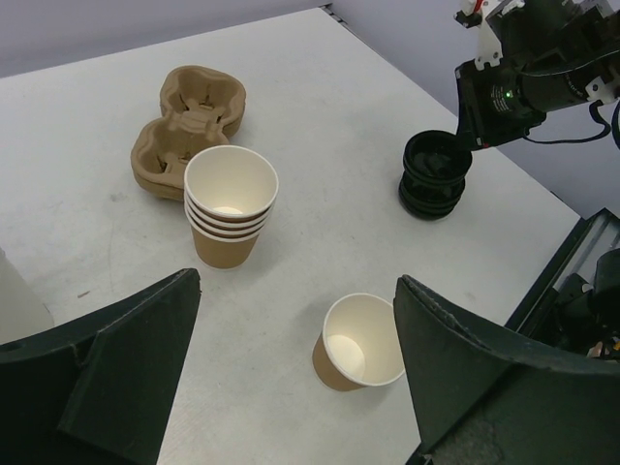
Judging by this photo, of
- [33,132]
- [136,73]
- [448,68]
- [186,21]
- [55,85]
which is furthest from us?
[448,68]

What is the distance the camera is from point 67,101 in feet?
1.727

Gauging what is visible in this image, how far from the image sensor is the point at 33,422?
0.061 metres

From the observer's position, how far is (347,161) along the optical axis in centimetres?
60.2

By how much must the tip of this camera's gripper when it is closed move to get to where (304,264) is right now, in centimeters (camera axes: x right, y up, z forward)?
(0.1, -1.8, 33.2)

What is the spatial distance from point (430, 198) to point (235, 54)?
0.432 meters

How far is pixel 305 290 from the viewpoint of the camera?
1.515 ft

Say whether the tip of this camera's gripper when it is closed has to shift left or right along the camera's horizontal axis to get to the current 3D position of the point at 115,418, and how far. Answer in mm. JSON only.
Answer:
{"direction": "left", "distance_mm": 38}

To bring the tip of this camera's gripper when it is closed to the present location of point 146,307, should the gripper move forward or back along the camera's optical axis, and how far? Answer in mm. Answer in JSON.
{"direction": "back", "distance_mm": 48}

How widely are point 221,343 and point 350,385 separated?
0.464 ft

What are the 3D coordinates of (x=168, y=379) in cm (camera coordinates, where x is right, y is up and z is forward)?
(-4.2, -4.3, 11.5)

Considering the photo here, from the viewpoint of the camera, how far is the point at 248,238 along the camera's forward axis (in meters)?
0.377

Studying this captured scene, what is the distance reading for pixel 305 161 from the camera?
0.579m

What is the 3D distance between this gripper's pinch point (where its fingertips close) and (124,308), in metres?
0.065

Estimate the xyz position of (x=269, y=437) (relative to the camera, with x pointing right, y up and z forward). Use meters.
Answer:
(-0.037, -0.194, 0.366)

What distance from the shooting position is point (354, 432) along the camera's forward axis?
38.9cm

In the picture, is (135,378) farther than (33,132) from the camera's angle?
No

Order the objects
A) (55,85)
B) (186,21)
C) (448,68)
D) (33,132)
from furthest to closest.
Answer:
(448,68) > (186,21) > (55,85) > (33,132)

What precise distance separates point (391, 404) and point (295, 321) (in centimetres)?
13.8

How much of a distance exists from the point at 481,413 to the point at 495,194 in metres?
0.659

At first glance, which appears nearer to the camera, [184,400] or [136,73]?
[184,400]

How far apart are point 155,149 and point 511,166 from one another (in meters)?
0.622

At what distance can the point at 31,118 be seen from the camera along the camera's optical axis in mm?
496

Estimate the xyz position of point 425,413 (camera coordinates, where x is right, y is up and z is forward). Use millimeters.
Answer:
(32, -48, 103)

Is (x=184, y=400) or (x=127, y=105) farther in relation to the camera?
(x=127, y=105)

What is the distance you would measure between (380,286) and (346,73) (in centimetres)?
45.4

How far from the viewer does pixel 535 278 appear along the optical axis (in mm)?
567
